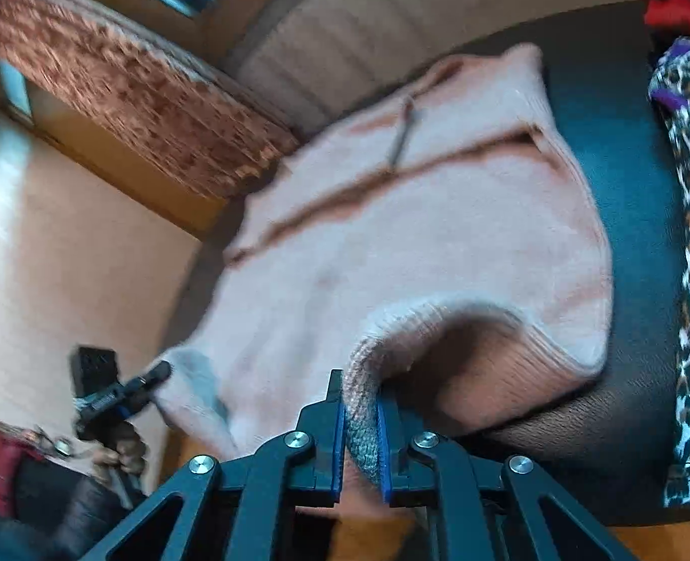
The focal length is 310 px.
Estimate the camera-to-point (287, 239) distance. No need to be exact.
roughly 16 inches
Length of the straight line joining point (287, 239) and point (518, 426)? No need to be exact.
roughly 14 inches
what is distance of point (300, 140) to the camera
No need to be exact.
roughly 32 inches
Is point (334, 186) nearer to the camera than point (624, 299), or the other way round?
point (624, 299)
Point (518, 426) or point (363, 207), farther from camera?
point (363, 207)
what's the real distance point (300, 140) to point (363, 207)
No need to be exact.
roughly 24 inches
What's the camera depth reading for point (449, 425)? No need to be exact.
roughly 5 inches
